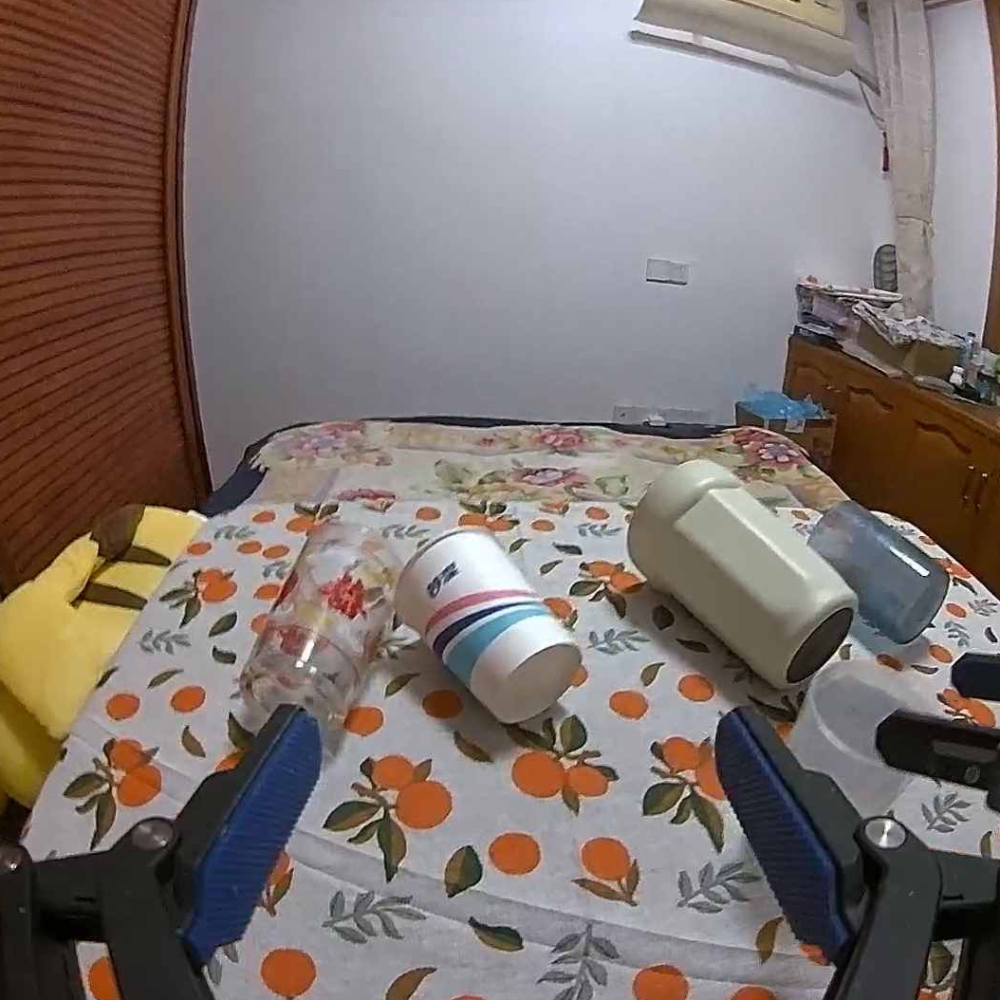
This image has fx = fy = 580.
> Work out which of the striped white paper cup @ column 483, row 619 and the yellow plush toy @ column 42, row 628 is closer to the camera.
striped white paper cup
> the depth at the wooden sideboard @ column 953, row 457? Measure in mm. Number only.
1314
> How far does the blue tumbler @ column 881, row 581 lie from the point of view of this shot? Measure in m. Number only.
0.333
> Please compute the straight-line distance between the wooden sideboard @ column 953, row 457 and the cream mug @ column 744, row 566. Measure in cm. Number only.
153.7
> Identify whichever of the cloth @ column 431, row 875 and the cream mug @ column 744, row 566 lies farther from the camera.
cream mug
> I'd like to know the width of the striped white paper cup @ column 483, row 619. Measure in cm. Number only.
5.7
